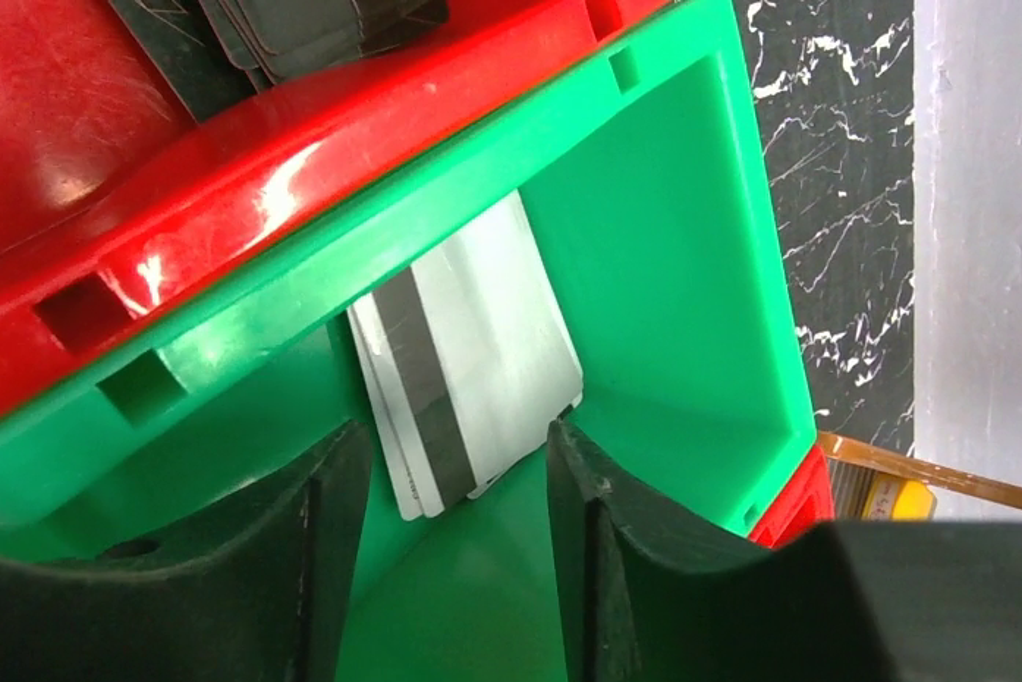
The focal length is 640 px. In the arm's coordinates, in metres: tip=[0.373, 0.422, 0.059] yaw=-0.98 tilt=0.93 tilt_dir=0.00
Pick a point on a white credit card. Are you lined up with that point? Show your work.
White credit card: at (471, 370)
Going straight down, the gripper lands at: (398, 413)
Error right in the image ≈ 0.024 m
Error up in the image ≈ 0.009 m
Image right, in the arm's axes = (cos(yaw), sin(yaw)) = (cos(-0.98), sin(-0.98)) = (0.557, -0.830)
Image up, in the arm's axes = (-sin(yaw), cos(yaw)) = (0.830, 0.557)
Move = error right × image right + error up × image up = 0.024 × (0.557, -0.830) + 0.009 × (0.830, 0.557) = (0.021, -0.015) m
Goal = tip + move = (0.373, 0.422) + (0.021, -0.015) = (0.394, 0.407) m
Length of the move = √(0.021² + (-0.015)²) = 0.026 m
Lined up (within 0.02 m)? 0.026 ≥ 0.02, so no
